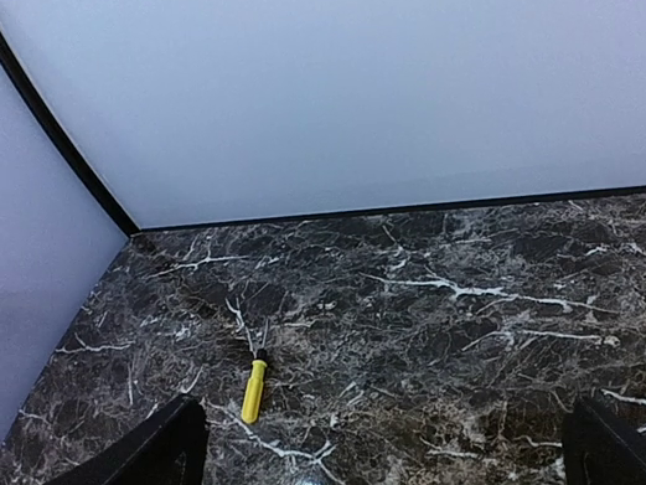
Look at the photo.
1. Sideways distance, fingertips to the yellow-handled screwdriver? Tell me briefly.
About 15.8 centimeters left.
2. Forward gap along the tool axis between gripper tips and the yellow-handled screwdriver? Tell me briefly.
Around 26.3 centimeters forward.
